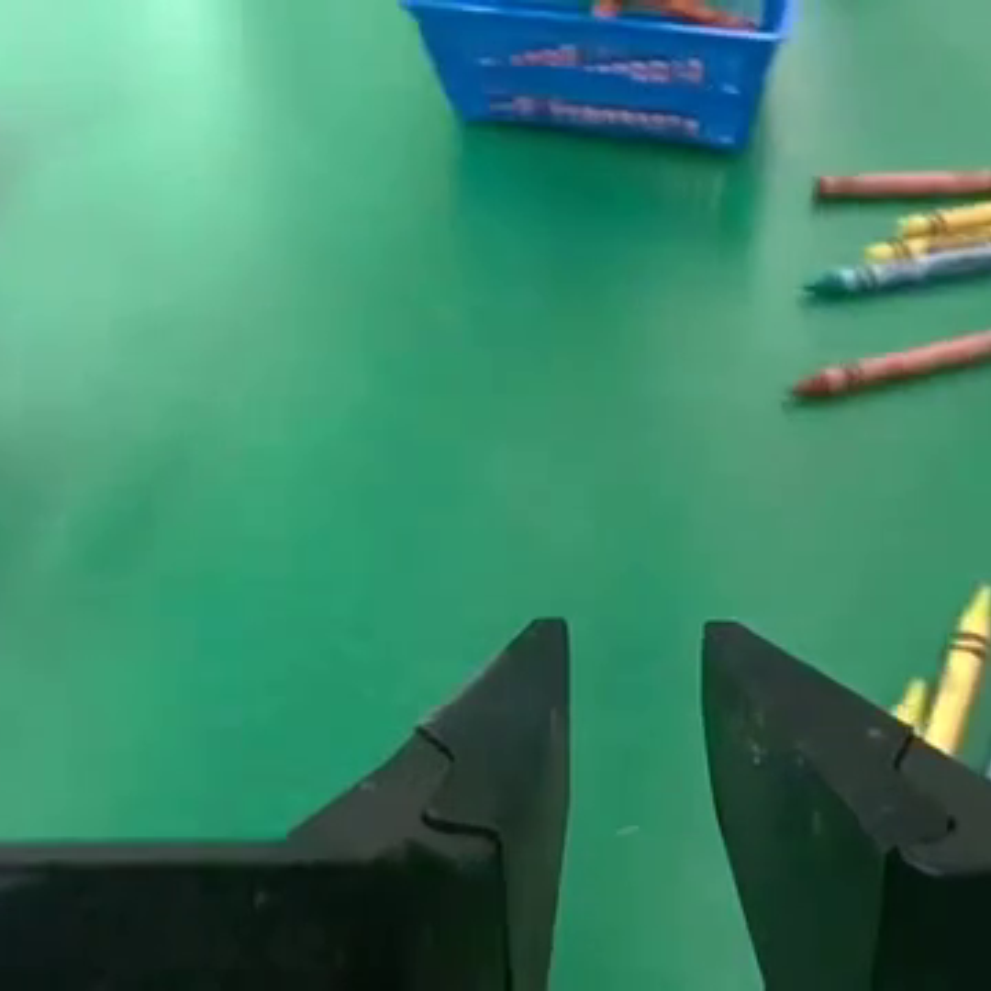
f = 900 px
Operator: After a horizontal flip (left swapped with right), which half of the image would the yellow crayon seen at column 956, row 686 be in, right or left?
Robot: left
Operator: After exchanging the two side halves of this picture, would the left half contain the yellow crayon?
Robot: yes
